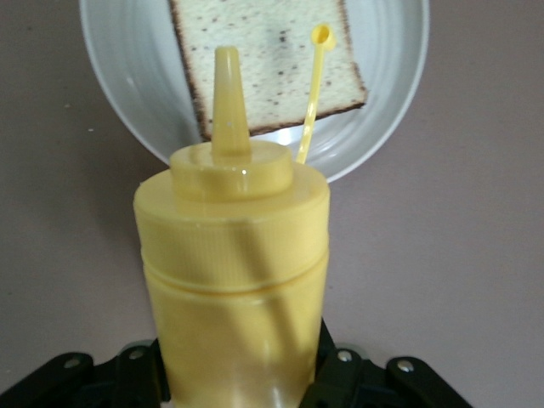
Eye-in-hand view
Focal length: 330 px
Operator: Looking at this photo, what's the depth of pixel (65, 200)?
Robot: It's roughly 20.9 centimetres from the lens.
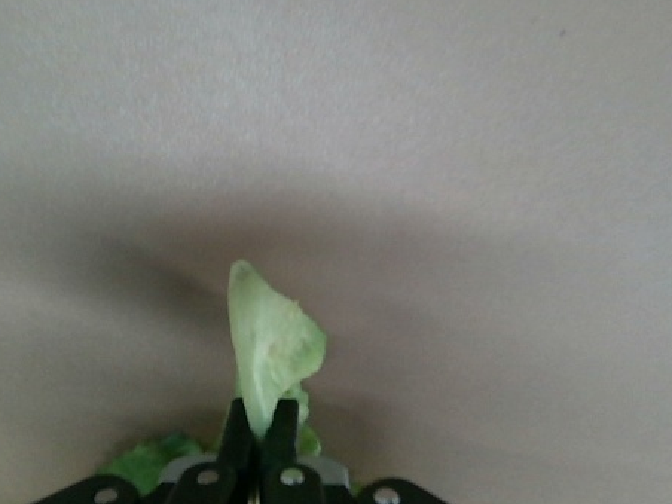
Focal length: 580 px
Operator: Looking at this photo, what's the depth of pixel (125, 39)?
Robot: It's roughly 15.6 centimetres from the lens.
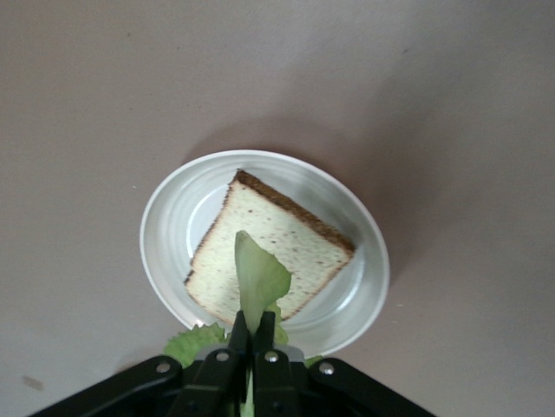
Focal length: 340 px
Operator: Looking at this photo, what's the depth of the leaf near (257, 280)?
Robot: It's roughly 16.7 centimetres from the lens.
